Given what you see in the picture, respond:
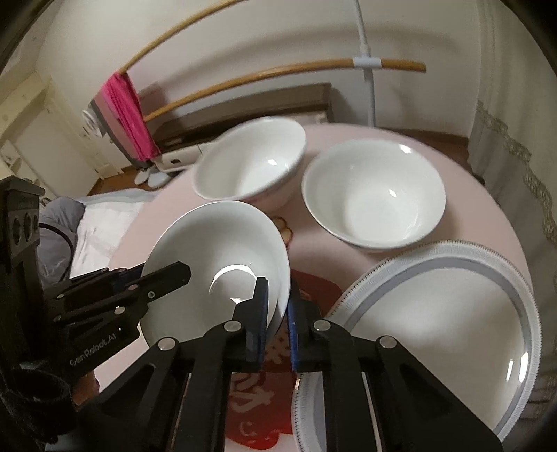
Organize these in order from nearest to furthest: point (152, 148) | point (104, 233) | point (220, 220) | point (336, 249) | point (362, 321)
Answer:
point (362, 321) → point (220, 220) → point (336, 249) → point (104, 233) → point (152, 148)

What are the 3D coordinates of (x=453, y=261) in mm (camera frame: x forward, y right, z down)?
(107, 124, 22)

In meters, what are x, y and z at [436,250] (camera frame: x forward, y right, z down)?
(0.111, 0.108, 0.014)

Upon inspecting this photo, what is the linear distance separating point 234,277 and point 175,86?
1609mm

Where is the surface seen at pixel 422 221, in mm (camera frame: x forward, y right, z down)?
(124, 105, -5)

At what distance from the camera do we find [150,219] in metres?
0.289

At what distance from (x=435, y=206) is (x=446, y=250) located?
0.031 m

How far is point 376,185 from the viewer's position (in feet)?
0.562

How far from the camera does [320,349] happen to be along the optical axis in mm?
65

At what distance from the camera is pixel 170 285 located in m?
0.127

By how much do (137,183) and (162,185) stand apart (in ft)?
1.555

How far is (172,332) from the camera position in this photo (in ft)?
0.393

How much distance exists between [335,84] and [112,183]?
2.799m

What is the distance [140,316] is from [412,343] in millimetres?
173

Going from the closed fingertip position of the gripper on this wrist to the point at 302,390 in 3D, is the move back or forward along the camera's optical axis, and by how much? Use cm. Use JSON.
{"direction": "back", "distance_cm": 3.4}

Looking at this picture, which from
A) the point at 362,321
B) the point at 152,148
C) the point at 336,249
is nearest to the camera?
the point at 362,321

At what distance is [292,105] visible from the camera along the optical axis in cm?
92.8

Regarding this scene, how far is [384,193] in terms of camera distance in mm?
166

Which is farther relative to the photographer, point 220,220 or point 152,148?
point 152,148

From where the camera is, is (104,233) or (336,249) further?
(104,233)

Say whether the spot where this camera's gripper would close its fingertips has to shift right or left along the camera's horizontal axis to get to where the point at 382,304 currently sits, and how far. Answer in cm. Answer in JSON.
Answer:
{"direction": "right", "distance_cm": 6.9}

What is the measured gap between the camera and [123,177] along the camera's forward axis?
2.155 metres

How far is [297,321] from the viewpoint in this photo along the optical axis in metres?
0.078

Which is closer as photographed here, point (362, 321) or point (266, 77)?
point (362, 321)

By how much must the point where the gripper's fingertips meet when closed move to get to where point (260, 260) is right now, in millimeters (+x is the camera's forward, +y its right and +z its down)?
(16, -10, -14)

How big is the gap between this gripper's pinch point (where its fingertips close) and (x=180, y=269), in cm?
6.6

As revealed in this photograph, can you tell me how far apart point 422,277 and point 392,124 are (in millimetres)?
1376
